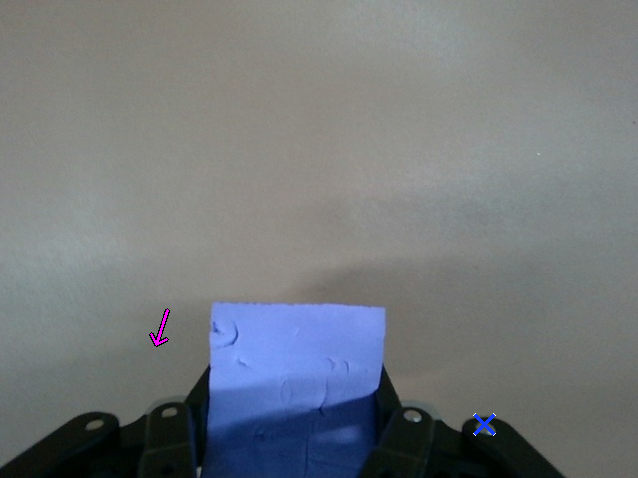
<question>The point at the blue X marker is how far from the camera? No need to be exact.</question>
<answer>0.11m</answer>
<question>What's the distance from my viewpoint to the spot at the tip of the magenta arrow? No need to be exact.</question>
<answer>0.24m</answer>
